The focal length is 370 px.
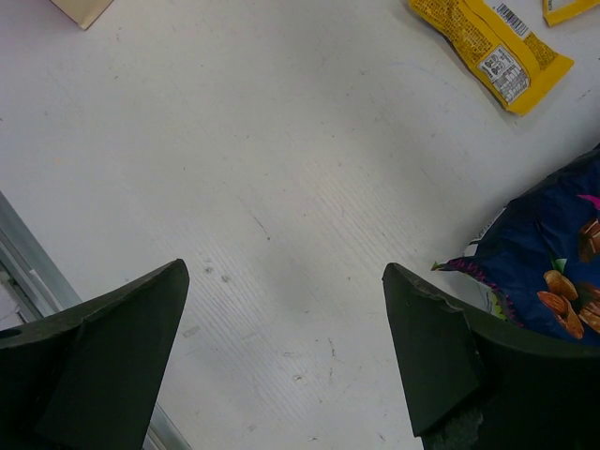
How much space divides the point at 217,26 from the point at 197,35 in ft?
0.058

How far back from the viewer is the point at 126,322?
99 mm

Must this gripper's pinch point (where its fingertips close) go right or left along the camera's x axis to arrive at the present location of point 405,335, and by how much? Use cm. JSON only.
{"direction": "right", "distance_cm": 4.1}

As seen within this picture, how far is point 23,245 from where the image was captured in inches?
11.88

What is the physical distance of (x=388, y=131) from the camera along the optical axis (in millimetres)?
300

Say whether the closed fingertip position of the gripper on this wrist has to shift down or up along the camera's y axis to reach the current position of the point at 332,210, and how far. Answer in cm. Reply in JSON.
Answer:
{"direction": "up", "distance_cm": 3.3}

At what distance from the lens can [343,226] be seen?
0.983ft

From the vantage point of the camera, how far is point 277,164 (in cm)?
30.1

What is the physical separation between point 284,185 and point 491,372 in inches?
9.70

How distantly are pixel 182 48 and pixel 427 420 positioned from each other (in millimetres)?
317

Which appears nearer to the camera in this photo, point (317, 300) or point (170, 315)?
point (170, 315)

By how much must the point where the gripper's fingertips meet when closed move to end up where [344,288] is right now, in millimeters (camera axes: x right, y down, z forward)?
(42, 30, 149)

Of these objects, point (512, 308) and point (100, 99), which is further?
point (100, 99)

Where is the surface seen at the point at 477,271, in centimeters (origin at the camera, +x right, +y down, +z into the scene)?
(11.7, 2.7, 24.1)

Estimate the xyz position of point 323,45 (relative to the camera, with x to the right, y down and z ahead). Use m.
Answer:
(0.019, -0.153, 0.301)

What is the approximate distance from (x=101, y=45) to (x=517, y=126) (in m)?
0.352

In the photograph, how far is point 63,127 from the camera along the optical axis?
0.993ft

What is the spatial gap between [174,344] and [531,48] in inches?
14.42

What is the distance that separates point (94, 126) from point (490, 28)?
1.066 ft

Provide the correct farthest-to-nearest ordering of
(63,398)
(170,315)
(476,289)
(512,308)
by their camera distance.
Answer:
(476,289)
(512,308)
(170,315)
(63,398)

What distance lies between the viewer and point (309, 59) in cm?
30.1

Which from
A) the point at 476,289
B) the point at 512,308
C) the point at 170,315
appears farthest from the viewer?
the point at 476,289

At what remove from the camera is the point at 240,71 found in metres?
0.302

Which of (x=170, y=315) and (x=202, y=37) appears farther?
(x=202, y=37)

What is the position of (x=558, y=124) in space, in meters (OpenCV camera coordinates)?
(0.212, -0.087, 0.298)

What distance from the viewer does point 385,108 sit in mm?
300

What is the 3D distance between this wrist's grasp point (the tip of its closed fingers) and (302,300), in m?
0.155
